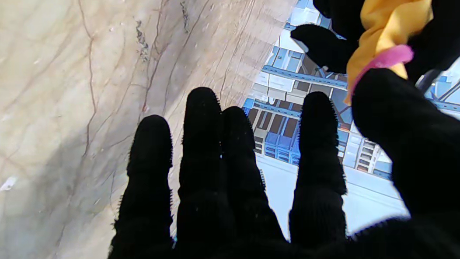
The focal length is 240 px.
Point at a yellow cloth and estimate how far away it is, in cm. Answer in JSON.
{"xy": [395, 15], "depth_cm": 10.6}
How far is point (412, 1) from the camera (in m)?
0.105
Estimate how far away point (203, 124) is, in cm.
10.8
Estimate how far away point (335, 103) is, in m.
0.515
